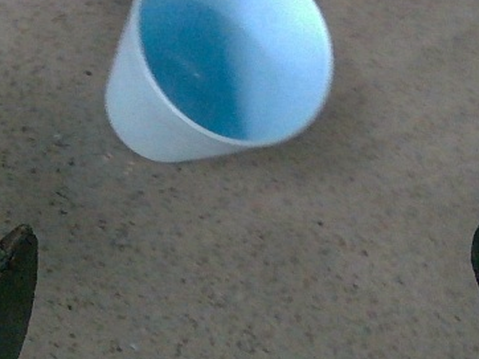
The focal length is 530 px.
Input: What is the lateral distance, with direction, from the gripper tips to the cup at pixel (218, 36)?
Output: 0.4 centimetres left
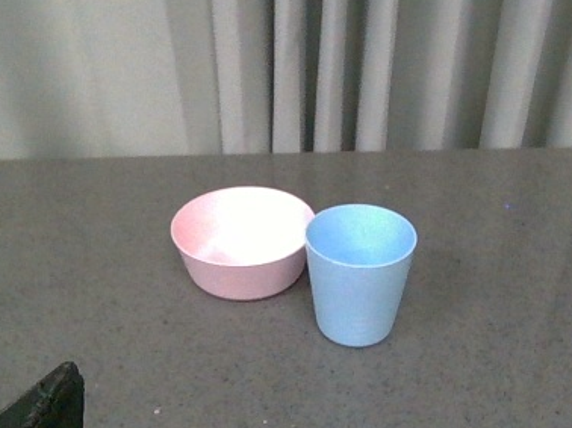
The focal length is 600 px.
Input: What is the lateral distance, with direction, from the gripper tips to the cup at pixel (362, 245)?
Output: 5.3 centimetres right
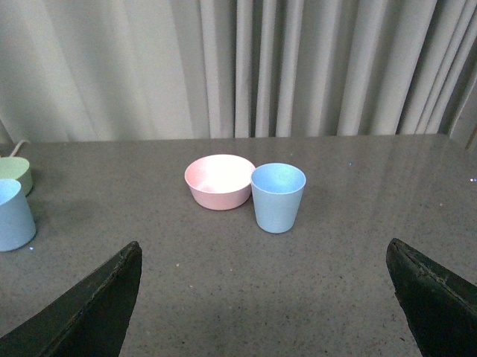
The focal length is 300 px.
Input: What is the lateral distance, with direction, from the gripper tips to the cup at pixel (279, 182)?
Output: 5.3 centimetres right
